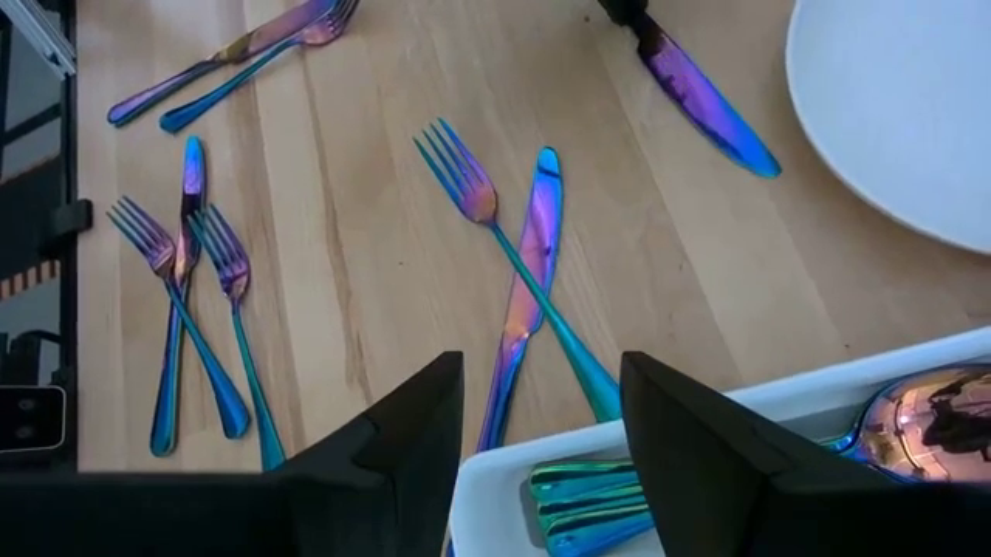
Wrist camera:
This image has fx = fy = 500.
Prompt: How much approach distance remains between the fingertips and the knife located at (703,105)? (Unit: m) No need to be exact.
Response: Something like 0.19 m.

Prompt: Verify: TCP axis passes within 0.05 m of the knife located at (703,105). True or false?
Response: false

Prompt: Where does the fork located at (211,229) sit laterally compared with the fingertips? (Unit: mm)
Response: 215 mm to the left to line up with the fork located at (211,229).

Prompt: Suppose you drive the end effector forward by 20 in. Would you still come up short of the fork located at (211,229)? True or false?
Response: false

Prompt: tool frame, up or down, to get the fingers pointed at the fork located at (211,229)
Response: In the gripper's own frame, pointing straight at the fork located at (211,229) requires the gripper to move down.

